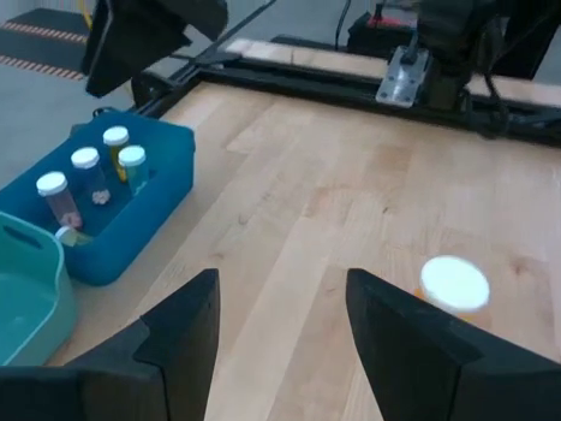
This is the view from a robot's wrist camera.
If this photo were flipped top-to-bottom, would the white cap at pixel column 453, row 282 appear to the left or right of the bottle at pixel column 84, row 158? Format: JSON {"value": "right"}
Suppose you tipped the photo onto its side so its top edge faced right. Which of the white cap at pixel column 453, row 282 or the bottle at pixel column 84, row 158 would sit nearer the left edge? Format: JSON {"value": "the white cap"}
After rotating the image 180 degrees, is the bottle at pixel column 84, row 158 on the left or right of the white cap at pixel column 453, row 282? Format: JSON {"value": "right"}
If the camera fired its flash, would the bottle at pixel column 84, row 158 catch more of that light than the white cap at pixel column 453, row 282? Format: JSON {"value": "no"}
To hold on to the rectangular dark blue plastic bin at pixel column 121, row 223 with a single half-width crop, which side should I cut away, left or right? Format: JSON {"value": "right"}
